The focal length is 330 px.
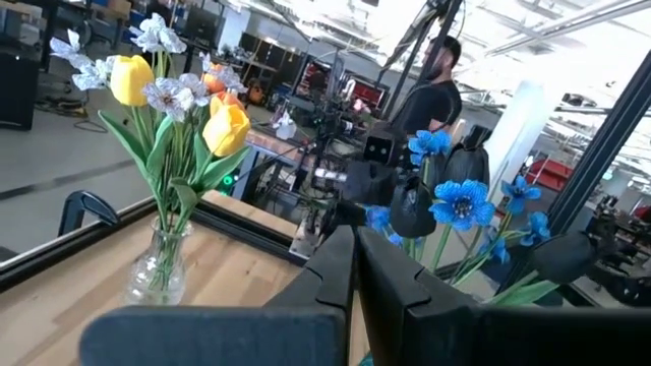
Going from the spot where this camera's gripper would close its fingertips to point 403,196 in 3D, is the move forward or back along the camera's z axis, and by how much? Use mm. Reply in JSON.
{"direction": "forward", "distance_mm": 146}

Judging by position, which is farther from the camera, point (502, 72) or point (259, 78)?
point (259, 78)

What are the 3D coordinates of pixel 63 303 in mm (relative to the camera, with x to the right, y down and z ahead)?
(-327, 146, 404)

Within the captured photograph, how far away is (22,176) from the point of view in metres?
2.12

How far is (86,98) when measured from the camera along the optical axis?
154.45 inches

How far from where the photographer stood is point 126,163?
2.87 meters

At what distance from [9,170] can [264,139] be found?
1.77 metres

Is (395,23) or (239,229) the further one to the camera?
(395,23)

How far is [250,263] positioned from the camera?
25.11 inches

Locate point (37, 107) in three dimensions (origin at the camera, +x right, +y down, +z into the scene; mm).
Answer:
(-2841, -770, 3184)

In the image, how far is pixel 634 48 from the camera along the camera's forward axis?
2.74 m

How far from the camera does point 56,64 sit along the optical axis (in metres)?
4.21

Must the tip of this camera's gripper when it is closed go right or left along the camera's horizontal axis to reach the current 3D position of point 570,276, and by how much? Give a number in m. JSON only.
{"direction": "right", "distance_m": 0.177}

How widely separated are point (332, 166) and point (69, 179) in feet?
8.32

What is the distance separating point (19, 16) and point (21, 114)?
99.0 cm

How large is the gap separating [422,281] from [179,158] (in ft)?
1.06

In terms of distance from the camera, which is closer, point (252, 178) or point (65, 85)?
point (252, 178)

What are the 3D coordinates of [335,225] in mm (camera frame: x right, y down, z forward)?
(15, 78, 657)

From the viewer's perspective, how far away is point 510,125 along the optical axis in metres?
3.36

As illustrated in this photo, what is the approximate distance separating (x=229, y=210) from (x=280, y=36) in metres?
3.95

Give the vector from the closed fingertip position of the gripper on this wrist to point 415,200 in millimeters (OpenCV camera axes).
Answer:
(55, -8, 133)

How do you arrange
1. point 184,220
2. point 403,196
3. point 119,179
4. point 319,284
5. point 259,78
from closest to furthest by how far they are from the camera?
point 319,284 → point 403,196 → point 184,220 → point 119,179 → point 259,78

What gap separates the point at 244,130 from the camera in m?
0.29

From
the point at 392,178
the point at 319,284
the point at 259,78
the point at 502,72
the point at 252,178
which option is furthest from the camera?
the point at 259,78

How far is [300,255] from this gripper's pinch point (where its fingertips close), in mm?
599

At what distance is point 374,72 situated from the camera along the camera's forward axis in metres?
4.00

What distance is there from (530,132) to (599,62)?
0.79 meters
